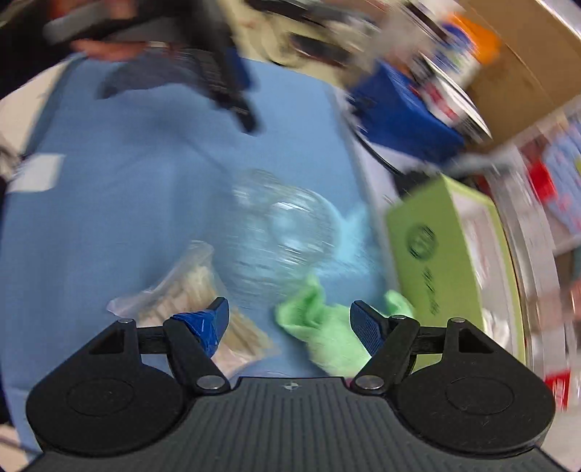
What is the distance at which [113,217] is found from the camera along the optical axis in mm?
179

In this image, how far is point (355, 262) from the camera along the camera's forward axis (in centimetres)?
27.4

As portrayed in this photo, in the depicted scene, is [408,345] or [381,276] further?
[381,276]

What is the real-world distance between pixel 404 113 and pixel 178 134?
0.843ft

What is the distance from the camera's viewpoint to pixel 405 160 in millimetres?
372

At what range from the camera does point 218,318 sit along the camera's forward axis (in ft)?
0.359

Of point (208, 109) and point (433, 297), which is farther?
point (208, 109)

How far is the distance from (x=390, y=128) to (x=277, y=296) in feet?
0.820

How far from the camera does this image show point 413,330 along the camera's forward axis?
79mm

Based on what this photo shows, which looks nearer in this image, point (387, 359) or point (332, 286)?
point (387, 359)

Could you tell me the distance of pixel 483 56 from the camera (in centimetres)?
32.9

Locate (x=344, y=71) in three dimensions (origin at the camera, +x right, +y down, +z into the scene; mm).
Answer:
(93, -294, 410)

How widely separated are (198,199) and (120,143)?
0.310 ft

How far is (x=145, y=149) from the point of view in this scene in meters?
0.210

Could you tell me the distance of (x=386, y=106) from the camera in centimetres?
30.5

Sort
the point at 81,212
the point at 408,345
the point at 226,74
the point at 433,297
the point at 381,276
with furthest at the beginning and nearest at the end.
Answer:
the point at 381,276, the point at 433,297, the point at 81,212, the point at 226,74, the point at 408,345

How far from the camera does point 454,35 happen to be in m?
0.342

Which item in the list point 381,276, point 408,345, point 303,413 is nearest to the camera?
point 303,413

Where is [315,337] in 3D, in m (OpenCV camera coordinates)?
(0.018, 0.074, 0.192)

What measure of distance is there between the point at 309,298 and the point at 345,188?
0.148 metres

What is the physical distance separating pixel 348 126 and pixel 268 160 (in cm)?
13.5

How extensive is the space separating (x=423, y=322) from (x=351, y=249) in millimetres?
108

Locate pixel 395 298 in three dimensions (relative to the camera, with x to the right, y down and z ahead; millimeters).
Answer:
(99, 58, 240)
